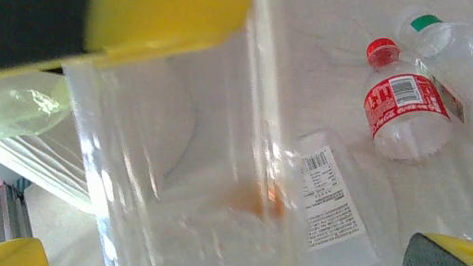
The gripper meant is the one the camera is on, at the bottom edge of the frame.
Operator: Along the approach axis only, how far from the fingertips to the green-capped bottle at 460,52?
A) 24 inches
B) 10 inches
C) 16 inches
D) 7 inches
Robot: B
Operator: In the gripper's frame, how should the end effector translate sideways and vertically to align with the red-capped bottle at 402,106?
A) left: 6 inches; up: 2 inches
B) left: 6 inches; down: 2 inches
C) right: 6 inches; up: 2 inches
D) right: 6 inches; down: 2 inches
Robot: D
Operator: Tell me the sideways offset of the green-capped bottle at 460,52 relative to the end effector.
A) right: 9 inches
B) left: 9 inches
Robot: A
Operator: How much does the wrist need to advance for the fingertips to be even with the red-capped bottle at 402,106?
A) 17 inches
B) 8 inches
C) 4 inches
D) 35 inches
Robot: B
